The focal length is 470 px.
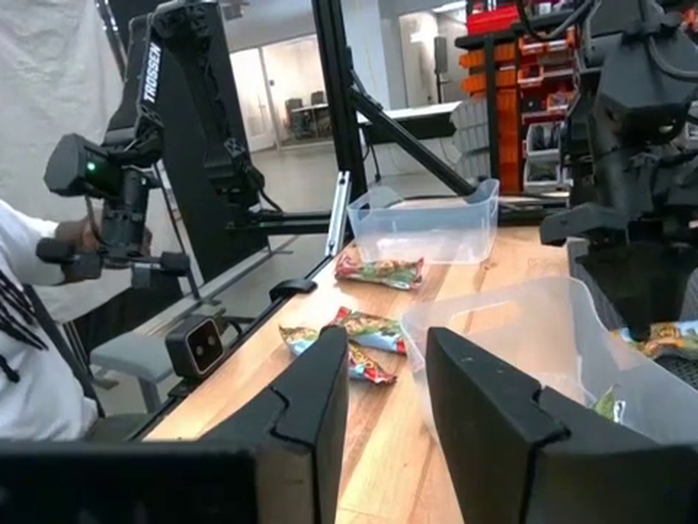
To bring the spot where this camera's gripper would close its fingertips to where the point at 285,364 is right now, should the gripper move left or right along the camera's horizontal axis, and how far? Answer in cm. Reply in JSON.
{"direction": "left", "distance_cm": 7.0}

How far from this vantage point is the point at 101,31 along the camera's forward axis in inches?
94.43

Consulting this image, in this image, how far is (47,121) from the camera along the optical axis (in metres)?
2.121

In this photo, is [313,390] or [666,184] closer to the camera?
[313,390]

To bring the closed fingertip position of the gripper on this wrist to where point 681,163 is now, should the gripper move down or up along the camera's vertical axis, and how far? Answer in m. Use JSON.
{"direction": "up", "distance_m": 0.091}

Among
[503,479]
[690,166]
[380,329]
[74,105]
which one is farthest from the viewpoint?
[74,105]

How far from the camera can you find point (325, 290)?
605 millimetres

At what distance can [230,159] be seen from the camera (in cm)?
82.8

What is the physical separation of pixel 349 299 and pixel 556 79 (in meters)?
1.947

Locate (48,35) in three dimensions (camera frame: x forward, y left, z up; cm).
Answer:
(214.4, 140.0, 105.4)

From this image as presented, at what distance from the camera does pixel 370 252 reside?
66.5cm

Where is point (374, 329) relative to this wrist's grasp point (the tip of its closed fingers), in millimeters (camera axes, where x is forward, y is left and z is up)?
(341, -15, -46)

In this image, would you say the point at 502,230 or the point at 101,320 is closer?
the point at 502,230

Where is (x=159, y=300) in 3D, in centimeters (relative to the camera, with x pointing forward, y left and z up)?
(274.1, 112.0, -22.8)

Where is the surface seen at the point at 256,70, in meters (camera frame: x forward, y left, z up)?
(4.108, 0.814, 1.683)

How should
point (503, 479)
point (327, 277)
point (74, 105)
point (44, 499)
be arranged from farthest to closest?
1. point (74, 105)
2. point (327, 277)
3. point (503, 479)
4. point (44, 499)

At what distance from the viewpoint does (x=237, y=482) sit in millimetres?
35

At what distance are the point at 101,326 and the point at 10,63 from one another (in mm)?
1278

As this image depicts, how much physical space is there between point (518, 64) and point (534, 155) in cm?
42.1

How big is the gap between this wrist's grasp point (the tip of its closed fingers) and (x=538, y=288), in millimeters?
286

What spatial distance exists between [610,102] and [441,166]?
15.56 inches

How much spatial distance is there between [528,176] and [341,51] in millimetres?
1856

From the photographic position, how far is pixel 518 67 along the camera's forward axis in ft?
7.135

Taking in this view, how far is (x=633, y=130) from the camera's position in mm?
341

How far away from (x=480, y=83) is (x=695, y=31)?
88.8 centimetres

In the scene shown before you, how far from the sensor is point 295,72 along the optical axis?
160.57 inches

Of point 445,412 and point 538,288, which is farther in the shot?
point 538,288
